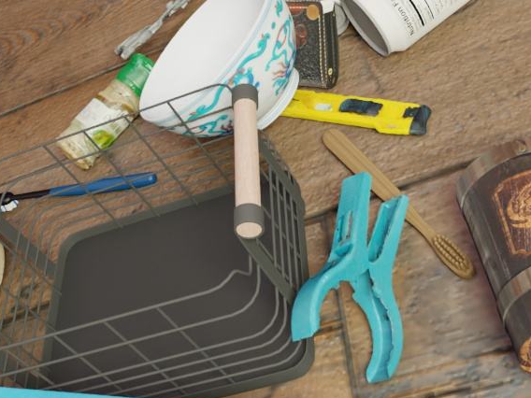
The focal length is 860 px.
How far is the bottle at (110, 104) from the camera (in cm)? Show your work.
Endpoints: (153, 63), (68, 157)
Actual size ≈ 11.2 cm
Apparent size = √((153 − 68)² + (157 − 63)²) = 127 px
Distance = focal length × actual size / apparent size = 860 × 11.2 / 127 = 75.8 cm
